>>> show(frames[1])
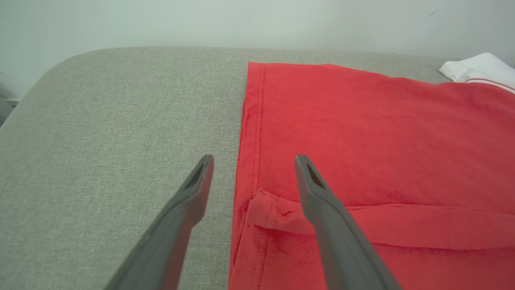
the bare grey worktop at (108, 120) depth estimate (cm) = 19.7
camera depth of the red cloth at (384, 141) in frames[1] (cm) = 18.5
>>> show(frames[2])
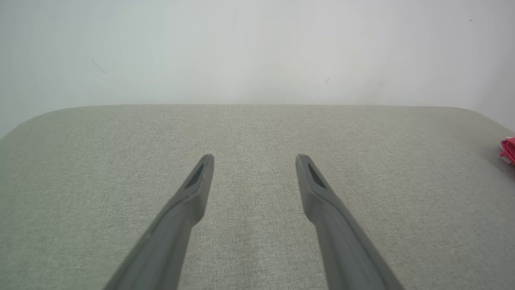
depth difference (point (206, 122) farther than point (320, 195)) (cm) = 24.9
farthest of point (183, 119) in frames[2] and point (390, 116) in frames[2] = point (390, 116) in frames[2]
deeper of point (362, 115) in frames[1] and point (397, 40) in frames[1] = point (397, 40) in frames[1]
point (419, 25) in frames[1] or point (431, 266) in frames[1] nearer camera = point (431, 266) in frames[1]
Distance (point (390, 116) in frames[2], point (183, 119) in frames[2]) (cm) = 40.1
